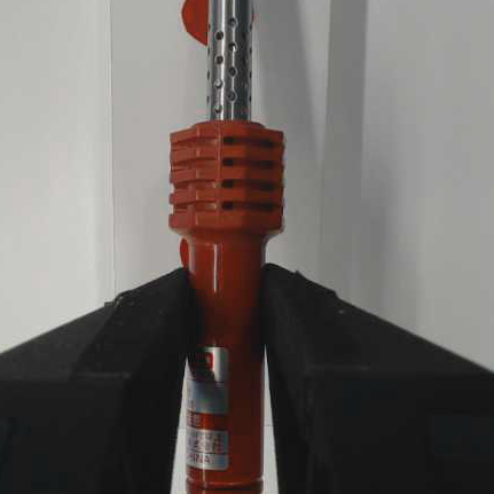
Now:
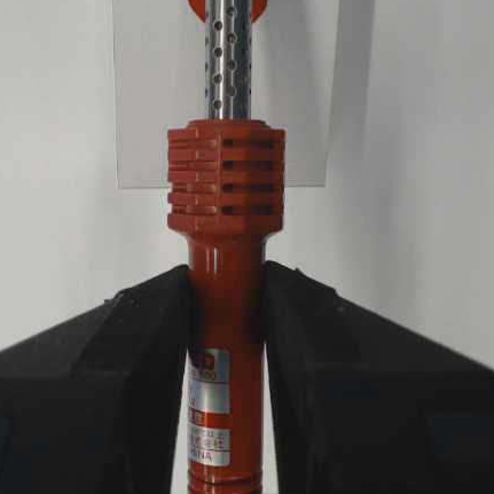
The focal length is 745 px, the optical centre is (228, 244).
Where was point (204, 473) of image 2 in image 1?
moved
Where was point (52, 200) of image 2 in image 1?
hidden
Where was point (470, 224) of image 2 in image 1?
hidden
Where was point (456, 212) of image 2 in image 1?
hidden
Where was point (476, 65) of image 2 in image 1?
[458, 269]
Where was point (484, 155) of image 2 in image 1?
[471, 351]
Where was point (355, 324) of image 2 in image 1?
on the gripper
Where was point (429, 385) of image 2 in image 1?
on the gripper
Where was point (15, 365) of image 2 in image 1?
on the gripper
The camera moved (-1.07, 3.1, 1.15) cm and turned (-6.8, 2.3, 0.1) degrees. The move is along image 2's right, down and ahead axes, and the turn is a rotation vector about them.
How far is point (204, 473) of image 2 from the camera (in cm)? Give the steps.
In image 1: it moved, so can't triangulate
Estimated depth ≈ 15.4 cm
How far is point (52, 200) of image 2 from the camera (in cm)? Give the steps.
In image 1: hidden, so can't triangulate
Estimated depth ≈ 21.3 cm
